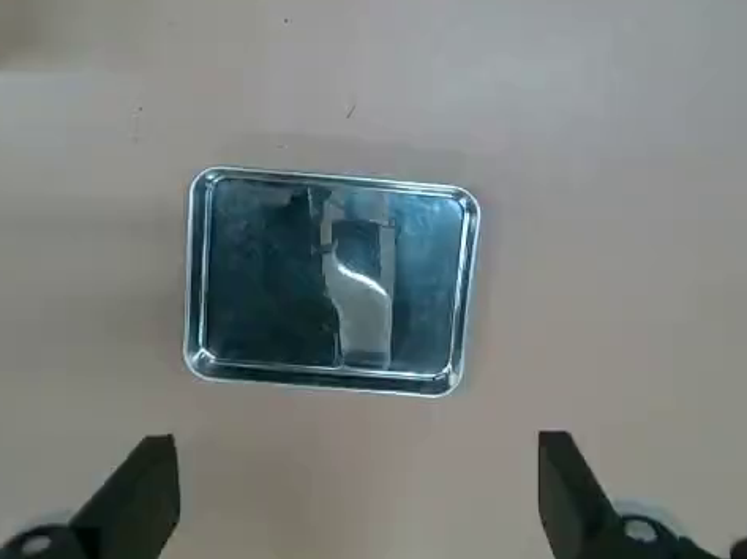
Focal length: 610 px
Straight-line range from the fingertips to the tray at pixel column 332, row 283: 42.7 cm.
